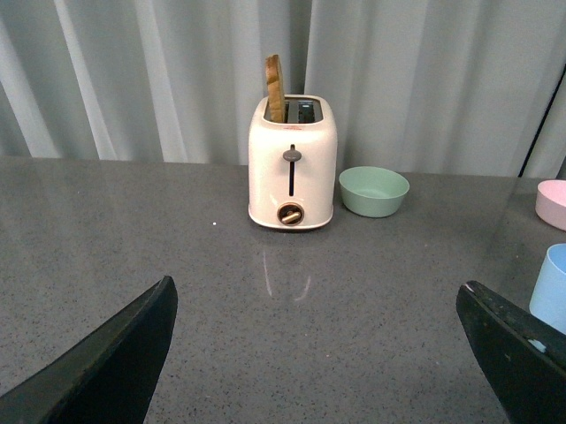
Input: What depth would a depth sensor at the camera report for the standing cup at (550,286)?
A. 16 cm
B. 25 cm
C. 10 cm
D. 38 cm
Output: D
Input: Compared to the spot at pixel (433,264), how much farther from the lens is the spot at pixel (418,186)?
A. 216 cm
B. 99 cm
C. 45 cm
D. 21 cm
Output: D
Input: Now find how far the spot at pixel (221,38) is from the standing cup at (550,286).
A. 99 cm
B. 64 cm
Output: B
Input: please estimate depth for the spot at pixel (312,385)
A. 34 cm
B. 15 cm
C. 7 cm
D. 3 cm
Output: A
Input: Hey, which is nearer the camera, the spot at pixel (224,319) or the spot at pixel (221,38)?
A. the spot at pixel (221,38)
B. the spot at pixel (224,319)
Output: B
